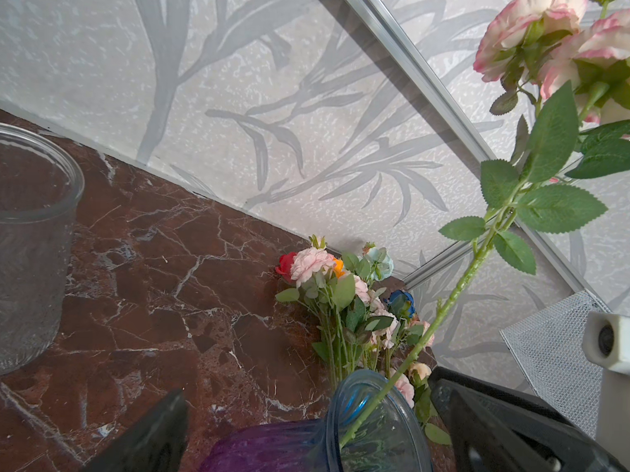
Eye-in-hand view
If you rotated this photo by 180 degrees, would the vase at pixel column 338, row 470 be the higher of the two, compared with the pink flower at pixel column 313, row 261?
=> yes
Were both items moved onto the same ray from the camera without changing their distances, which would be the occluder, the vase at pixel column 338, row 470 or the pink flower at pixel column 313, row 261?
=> the vase
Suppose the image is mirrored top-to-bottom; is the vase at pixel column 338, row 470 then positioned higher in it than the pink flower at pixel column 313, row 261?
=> yes
